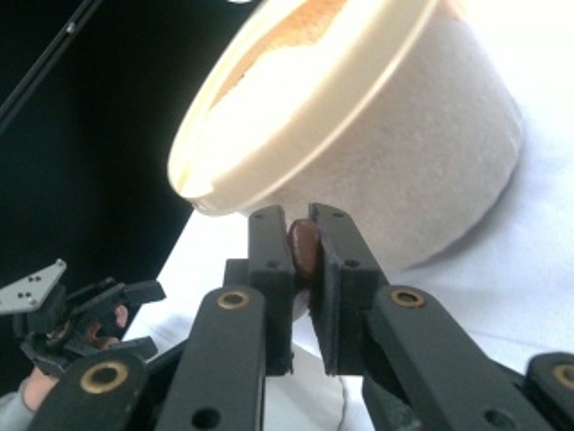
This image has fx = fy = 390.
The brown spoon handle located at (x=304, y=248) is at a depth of 3.8 inches.
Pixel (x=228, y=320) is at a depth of 2.6 inches.
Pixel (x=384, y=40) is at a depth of 5.9 inches.
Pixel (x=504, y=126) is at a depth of 8.4 inches.
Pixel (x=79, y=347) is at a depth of 13.9 inches.
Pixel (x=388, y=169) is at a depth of 7.3 inches.
